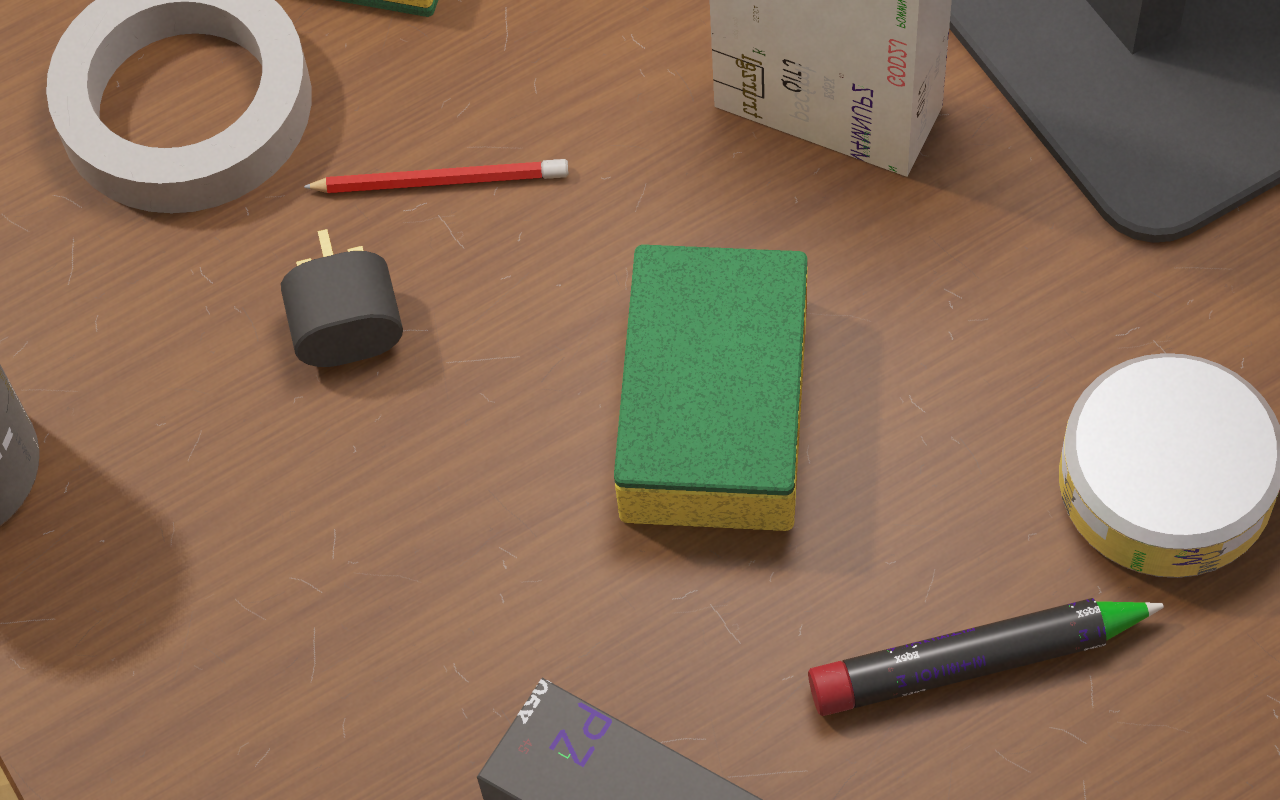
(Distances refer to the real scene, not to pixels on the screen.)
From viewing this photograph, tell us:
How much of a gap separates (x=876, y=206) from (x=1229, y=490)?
0.20 m

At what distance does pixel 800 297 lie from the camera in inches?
43.29

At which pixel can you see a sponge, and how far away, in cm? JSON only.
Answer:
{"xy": [712, 388], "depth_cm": 108.2}

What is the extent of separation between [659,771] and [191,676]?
19.7 centimetres

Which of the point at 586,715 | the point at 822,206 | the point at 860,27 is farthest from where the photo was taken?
the point at 822,206

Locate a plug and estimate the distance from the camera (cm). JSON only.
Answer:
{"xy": [341, 306], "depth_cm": 111.4}

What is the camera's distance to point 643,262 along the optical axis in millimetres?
1111

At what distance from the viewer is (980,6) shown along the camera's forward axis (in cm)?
119.6

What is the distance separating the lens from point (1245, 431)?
3.500ft

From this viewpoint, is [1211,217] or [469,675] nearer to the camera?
[469,675]

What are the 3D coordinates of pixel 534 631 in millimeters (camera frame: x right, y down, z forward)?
(-41, 91, 1081)

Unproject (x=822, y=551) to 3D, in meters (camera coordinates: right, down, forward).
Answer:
(0.072, 0.060, 1.090)

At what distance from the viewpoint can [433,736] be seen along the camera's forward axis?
106.2cm

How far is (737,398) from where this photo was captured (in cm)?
108.0

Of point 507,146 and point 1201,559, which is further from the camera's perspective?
point 507,146

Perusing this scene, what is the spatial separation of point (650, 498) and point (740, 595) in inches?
2.08

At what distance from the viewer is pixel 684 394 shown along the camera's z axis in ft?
3.55

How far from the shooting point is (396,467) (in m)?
1.12

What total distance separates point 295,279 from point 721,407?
0.610ft
